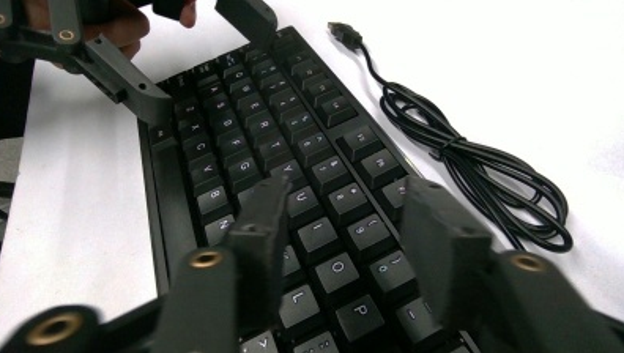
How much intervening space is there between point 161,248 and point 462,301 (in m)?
0.14

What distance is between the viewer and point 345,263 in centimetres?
13.5

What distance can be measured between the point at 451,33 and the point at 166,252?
0.24 m

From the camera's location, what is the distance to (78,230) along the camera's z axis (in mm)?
196

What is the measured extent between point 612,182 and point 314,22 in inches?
9.23

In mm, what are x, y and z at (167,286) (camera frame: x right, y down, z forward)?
(-60, 46, 143)

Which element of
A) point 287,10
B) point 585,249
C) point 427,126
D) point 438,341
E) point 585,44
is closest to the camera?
point 438,341

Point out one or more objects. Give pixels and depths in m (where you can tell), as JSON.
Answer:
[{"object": "USB plug", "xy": [341, 30], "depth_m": 0.263}, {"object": "cable coil", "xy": [482, 159]}]

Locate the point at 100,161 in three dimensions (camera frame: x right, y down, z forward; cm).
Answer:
(-14.3, -1.0, 22.9)

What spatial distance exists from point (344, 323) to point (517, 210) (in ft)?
0.32

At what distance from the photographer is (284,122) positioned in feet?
0.63

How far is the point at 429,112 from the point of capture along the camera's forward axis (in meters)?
0.19

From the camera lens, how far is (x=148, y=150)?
207 mm

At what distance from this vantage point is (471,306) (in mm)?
71

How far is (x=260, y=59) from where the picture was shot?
0.24 m

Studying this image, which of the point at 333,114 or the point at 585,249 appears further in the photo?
the point at 333,114

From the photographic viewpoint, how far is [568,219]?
0.15 metres

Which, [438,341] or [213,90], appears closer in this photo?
[438,341]
